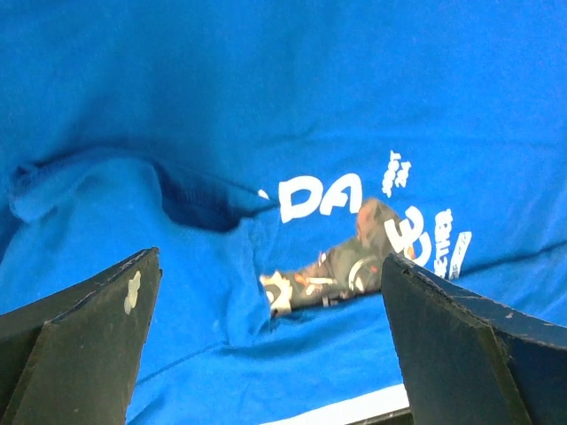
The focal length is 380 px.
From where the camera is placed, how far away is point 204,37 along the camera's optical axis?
180 mm

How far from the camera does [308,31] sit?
0.20 m

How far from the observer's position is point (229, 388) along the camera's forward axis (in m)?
0.29

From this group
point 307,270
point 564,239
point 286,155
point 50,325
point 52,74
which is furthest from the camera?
point 564,239

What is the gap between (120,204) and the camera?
0.20 meters

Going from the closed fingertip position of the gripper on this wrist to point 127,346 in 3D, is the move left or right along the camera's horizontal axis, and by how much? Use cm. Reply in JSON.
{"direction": "left", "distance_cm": 4.1}

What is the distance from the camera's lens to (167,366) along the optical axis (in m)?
0.25

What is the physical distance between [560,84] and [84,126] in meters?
0.32

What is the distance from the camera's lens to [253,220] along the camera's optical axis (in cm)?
23.3

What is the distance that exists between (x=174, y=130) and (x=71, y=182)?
0.06 meters

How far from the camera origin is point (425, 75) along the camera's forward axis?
0.774 feet

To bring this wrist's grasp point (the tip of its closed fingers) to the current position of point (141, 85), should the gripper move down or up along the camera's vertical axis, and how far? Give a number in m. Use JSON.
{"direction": "up", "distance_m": 0.080}

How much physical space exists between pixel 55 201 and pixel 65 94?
5.1cm

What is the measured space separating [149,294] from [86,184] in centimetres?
8.3

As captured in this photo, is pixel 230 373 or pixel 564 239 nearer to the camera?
pixel 230 373

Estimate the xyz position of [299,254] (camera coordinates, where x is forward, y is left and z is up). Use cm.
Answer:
(26.1, -1.1, -2.9)

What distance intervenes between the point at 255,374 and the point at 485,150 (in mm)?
239

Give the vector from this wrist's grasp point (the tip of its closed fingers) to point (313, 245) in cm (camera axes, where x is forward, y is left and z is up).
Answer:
(11.3, -2.6, -0.3)

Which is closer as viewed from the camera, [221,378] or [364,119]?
[364,119]

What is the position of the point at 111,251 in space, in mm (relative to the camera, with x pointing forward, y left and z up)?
(207, 96, -22)

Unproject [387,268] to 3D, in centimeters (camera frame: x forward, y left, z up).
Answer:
(14.5, -3.9, -2.1)

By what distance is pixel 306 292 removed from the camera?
0.915 feet

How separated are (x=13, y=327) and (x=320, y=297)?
23.2cm

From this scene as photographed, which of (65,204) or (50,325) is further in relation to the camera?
(65,204)

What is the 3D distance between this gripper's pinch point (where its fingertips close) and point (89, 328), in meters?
0.07

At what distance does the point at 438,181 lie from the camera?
0.917 feet

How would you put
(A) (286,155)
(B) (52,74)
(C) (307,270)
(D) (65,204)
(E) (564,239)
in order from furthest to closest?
(E) (564,239) → (C) (307,270) → (A) (286,155) → (D) (65,204) → (B) (52,74)
